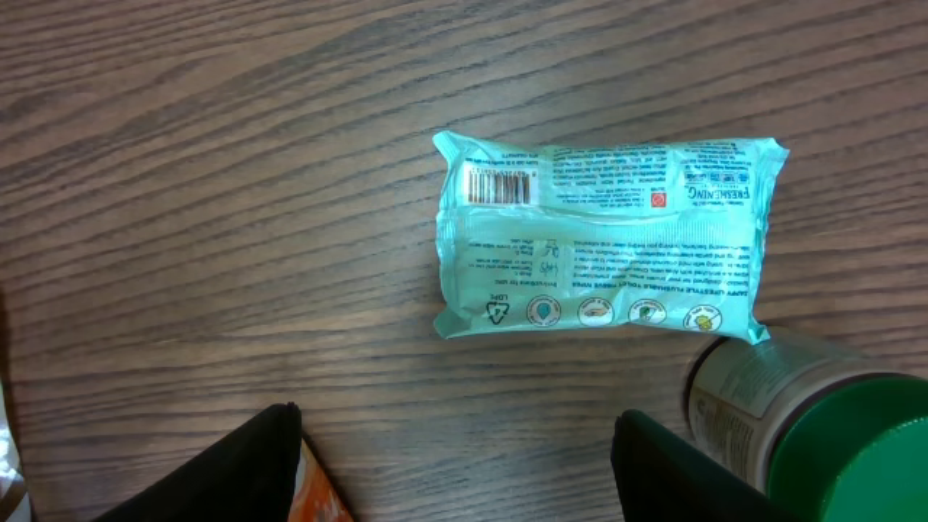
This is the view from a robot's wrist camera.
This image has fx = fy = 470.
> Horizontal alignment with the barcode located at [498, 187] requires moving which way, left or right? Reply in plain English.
Pretty sure it's right.
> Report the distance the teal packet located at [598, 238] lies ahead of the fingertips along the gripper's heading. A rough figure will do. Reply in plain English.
About 9 cm.
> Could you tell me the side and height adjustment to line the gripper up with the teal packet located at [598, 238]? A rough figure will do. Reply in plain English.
Go 5 cm right and 1 cm up.
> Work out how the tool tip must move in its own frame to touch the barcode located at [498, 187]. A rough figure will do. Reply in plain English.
Go 1 cm right, 2 cm up and 10 cm forward.
